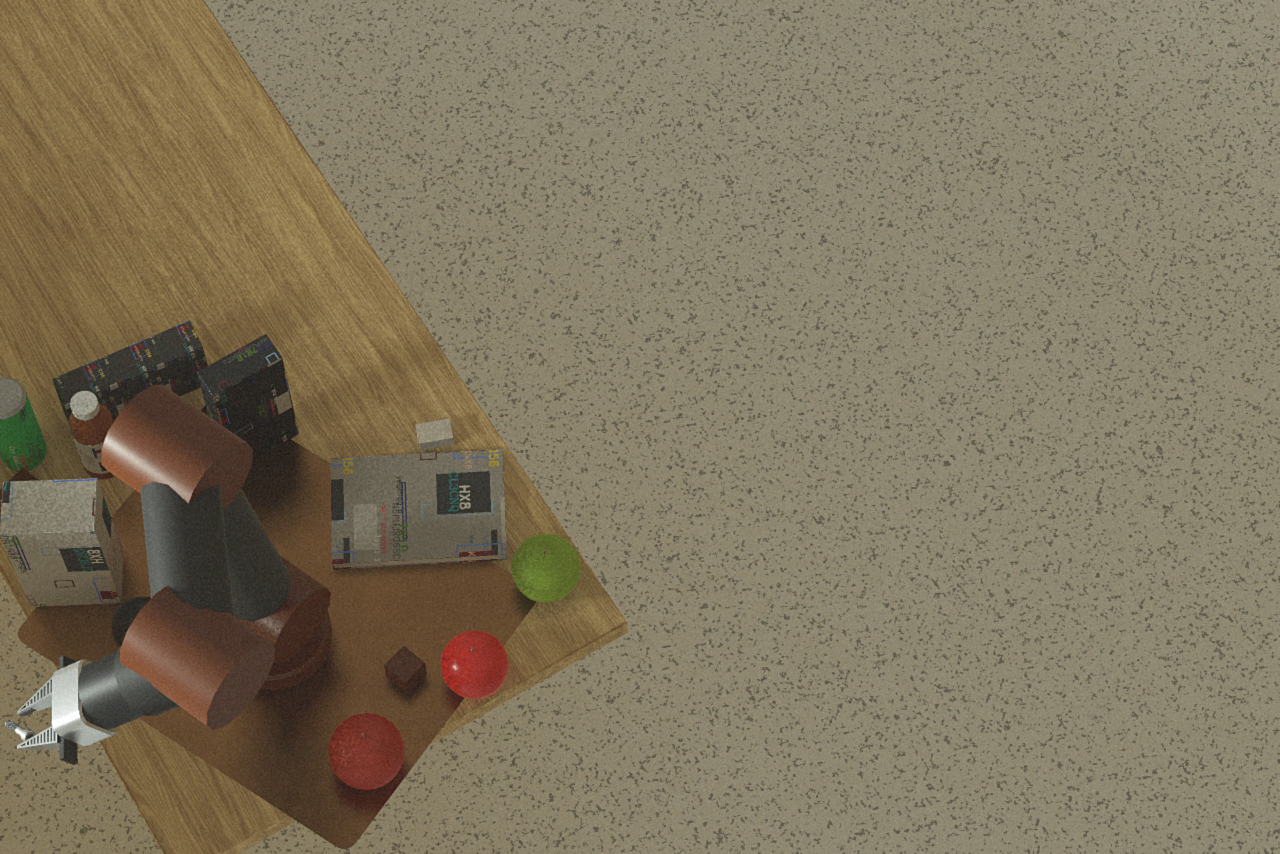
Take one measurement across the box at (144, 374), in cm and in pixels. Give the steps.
True span ≈ 17.1 cm
Edge pixels: (63, 410), (203, 350)
Span in pixels = √((203 - 63)² + (410 - 350)²) = 152 px
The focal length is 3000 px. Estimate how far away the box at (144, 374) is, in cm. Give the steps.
Depth = focal length · true span / span in pixels = 3000 · 17.1 / 152 = 337.5 cm
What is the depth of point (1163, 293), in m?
4.246
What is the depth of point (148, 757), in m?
3.252
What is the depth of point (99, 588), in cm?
330.3
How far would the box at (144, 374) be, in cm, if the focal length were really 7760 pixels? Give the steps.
Depth = focal length · true span / span in pixels = 7760 · 17.1 / 152 = 873.0 cm
